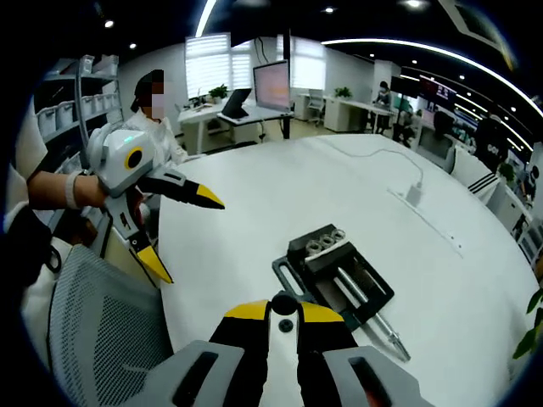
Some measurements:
Prompt: Between the point at <247, 147> and the point at <221, 102>, which is further from where the shot was taken?
Response: point at <221, 102>

Prompt: How far off is the dark rubber stopper @ <284, 302> from whoever took this picture? Measure in centimeters. Digits only.
Response: 11.5

Prompt: What's the distance from my viewpoint to the point at <271, 315>? Measure in centimeters. Digits only.
Response: 20.9

